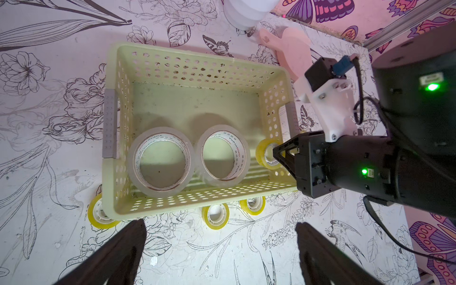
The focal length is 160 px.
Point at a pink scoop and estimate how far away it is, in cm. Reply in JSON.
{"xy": [292, 46], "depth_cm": 43.9}
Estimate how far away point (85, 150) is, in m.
0.246
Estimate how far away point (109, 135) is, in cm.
18.8
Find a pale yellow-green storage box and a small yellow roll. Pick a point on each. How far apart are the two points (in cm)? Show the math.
Pale yellow-green storage box: at (189, 91), depth ≈ 32.0 cm
Small yellow roll: at (252, 208), depth ≈ 30.7 cm
Offset across the image ≈ 24.7 cm
Depth offset = 32.0 - 30.7 = 1.3 cm
Total distance = sqrt(offset across the image^2 + depth offset^2) = sqrt(24.7^2 + 1.3^2) = 24.7 cm
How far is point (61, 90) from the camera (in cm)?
25.1
